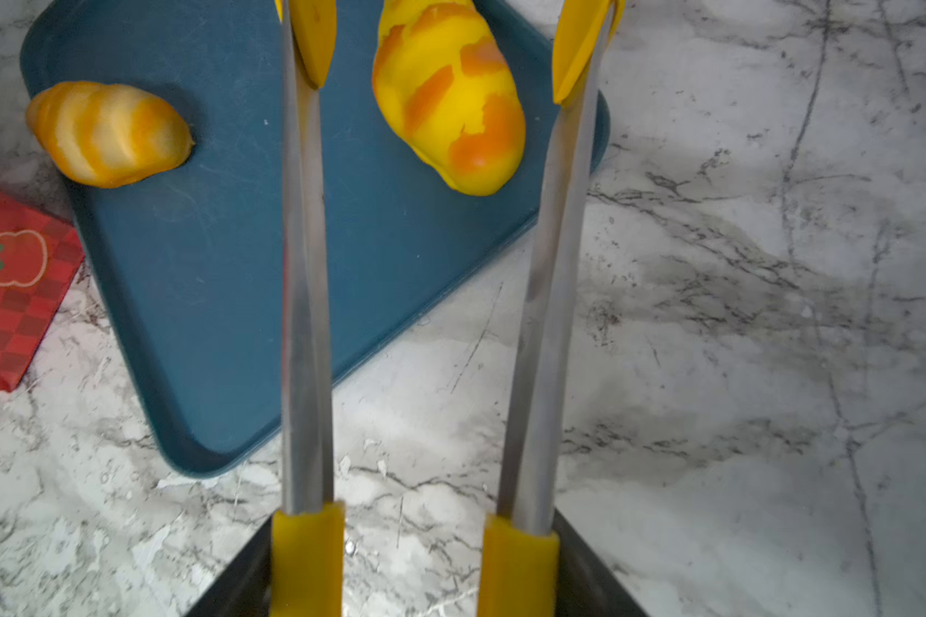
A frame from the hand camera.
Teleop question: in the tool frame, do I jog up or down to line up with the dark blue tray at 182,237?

You'd move up.

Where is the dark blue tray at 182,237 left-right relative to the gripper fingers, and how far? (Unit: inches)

Close to 5.7 in to the left.

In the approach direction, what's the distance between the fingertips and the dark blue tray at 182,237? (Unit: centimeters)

It's 15.7 cm.

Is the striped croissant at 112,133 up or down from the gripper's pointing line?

Go up.

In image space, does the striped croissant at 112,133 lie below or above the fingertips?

The striped croissant at 112,133 appears above the fingertips in the picture.

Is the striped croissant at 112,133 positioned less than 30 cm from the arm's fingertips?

Yes

